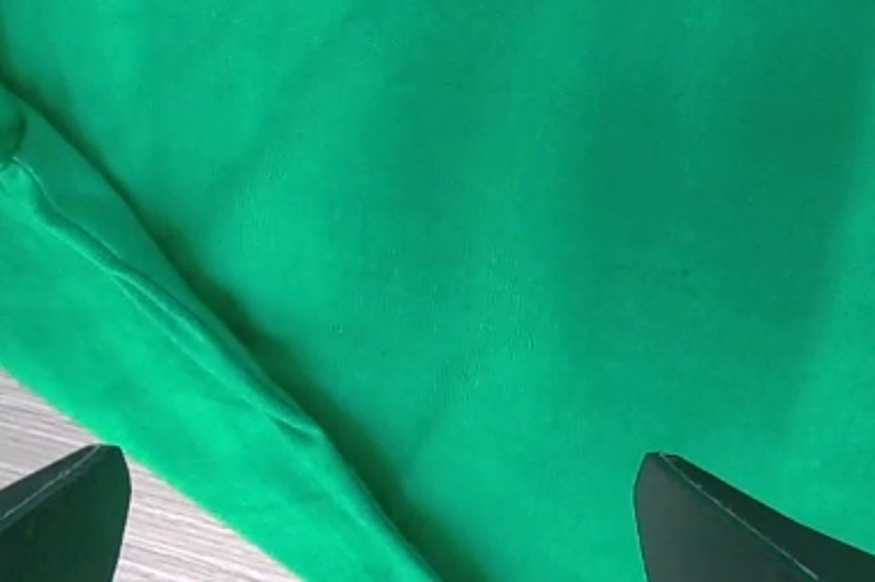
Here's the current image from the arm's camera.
Question: How far is the green cloth at (527, 107) in front of your fingers, counting only the gripper's forward direction?
Answer: 8 centimeters

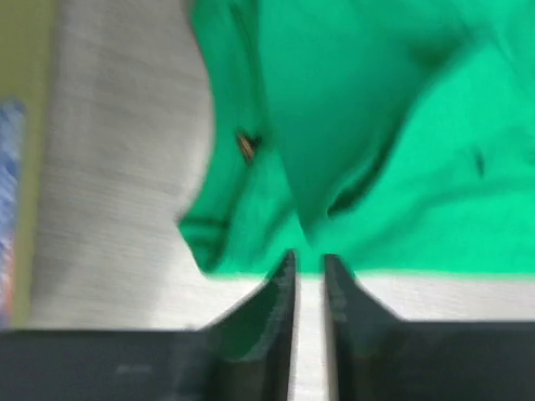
Question: How far is the green t-shirt at (462, 141) in front of your fingers, counting only the gripper's forward direction?
Answer: 13 centimeters

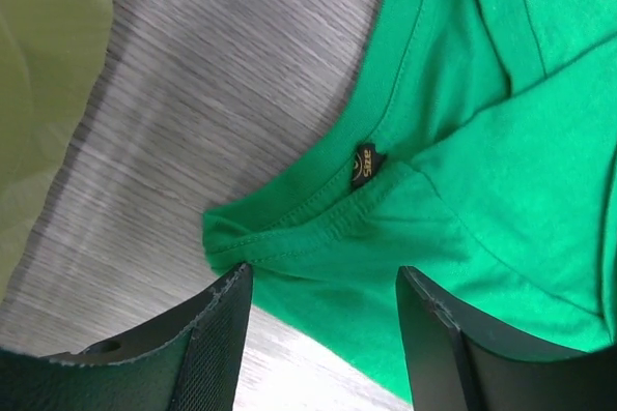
Question: How far is the collar label in front of your fingers, counting only the gripper's forward direction?
Answer: 4 centimeters

